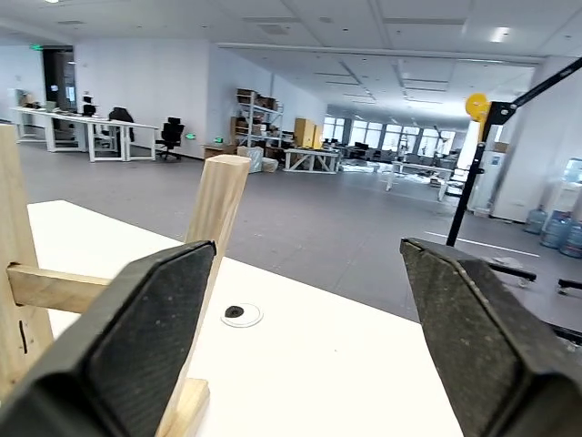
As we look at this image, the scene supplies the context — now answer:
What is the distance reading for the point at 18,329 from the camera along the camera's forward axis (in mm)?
183

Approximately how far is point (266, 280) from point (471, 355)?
450mm

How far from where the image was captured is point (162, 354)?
0.068m

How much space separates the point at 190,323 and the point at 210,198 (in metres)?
0.077

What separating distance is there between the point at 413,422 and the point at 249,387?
168 mm

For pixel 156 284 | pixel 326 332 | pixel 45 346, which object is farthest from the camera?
pixel 326 332

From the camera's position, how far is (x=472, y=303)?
0.204 feet

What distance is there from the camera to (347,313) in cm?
43.6

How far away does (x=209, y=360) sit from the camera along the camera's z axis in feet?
1.035

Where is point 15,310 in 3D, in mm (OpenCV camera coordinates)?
(-190, 53, 182)

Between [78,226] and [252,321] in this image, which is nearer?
[252,321]

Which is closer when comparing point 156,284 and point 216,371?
point 156,284

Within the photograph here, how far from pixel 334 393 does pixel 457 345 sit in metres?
0.271

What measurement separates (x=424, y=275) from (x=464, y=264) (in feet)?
0.055

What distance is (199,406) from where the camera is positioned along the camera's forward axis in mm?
250

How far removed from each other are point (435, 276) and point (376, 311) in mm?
400

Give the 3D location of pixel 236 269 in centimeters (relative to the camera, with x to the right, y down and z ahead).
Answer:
(-12.1, 7.1, 52.2)

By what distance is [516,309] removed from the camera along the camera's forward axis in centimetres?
5.8

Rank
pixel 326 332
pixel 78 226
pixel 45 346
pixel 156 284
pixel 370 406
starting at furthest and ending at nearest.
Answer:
pixel 78 226
pixel 326 332
pixel 370 406
pixel 45 346
pixel 156 284

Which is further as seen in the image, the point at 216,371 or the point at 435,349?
the point at 216,371

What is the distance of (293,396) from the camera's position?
0.286 m

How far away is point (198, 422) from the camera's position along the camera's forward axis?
245mm

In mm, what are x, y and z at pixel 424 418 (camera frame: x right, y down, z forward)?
(125, 190, 281)
